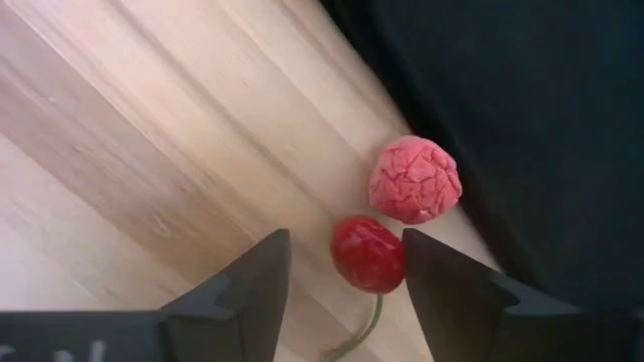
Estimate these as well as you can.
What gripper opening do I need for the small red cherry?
2.3 cm.
